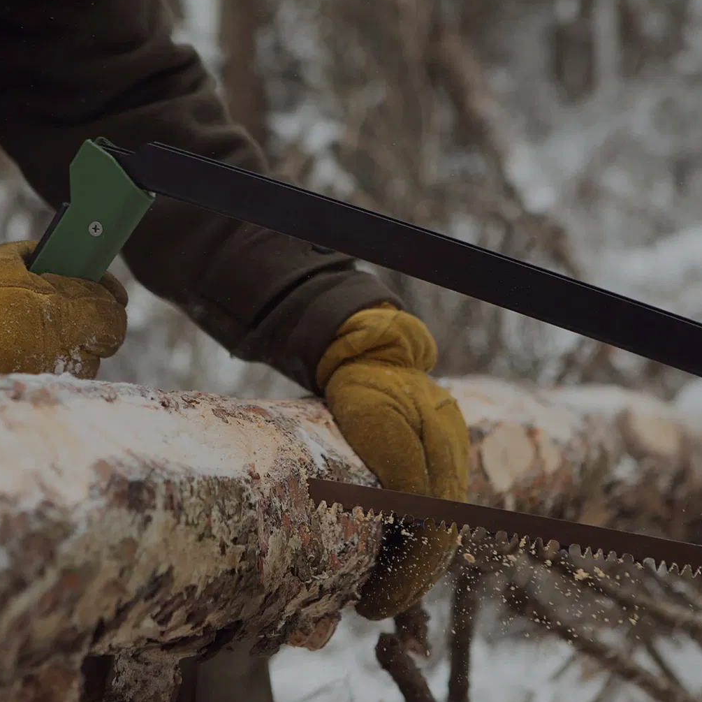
Which is farther from the spot the photo was taken from, the spot at (x=42, y=145) or the bow saw seen at (x=483, y=279)?
=> The spot at (x=42, y=145).
dist the saw blade seen at (x=520, y=524) to the yellow leather glove seen at (x=397, y=441)? A rough figure will do. Write numbers in words.
=> Thirteen centimetres.
Kindly provide the distance between the spot at (x=114, y=27) and the bow saw seen at (x=483, y=279). A rough figure will do. Write numbers in words.
=> Forty-four centimetres.
dist the spot at (x=611, y=545) to the spot at (x=441, y=452)? A rough figure will do. Write numbers in words.
=> Sixteen centimetres.
What's the distance to the yellow leather glove seen at (x=397, y=441) from the camera position? A rough figure will do. Write numbers in words.
=> One hundred ten centimetres.
Compute the depth of the saw blade seen at (x=520, y=524) in camera coordinates. A rough figure will do. Write numbers in words.
=> One hundred three centimetres.
